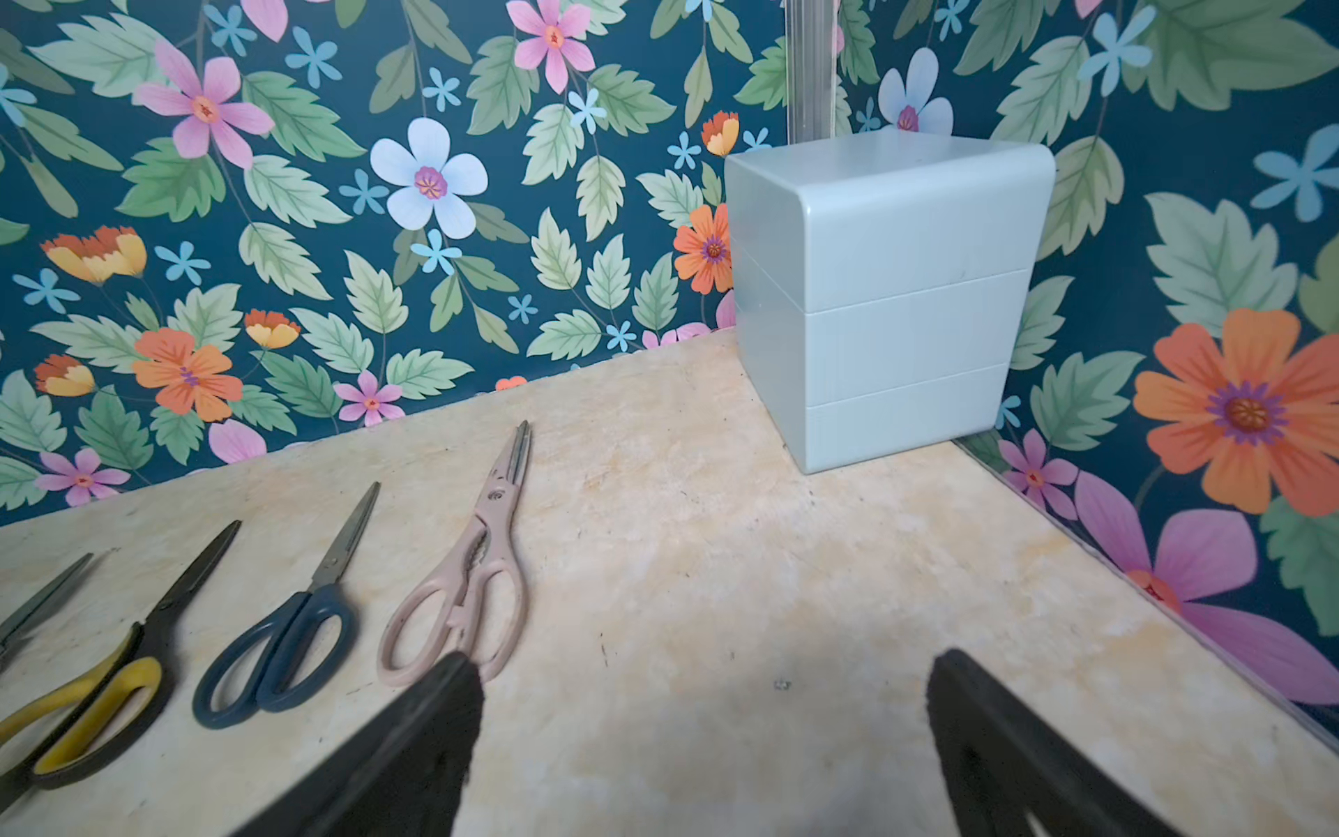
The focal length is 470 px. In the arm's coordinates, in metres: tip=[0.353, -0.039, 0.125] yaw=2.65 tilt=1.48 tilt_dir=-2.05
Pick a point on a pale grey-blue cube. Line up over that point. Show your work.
Pale grey-blue cube: at (883, 305)
Spot straight below the gripper: below the image
Error right in the image ≈ 0.112 m
Error up in the image ≈ 0.200 m
Image right, in the arm's axes = (cos(yaw), sin(yaw)) = (cos(2.65), sin(2.65)) = (-0.882, 0.472)
Image up, in the arm's axes = (-sin(yaw), cos(yaw)) = (-0.472, -0.882)
Move = error right × image right + error up × image up = 0.112 × (-0.882, 0.472) + 0.200 × (-0.472, -0.882) = (-0.193, -0.124) m
New position = tip + move = (0.353, -0.039) + (-0.193, -0.124) = (0.160, -0.163) m
Length of the move = √((-0.193)² + (-0.124)²) = 0.229 m
Lined up before moving (within 0.02 m)? 0.229 ≥ 0.02, so no
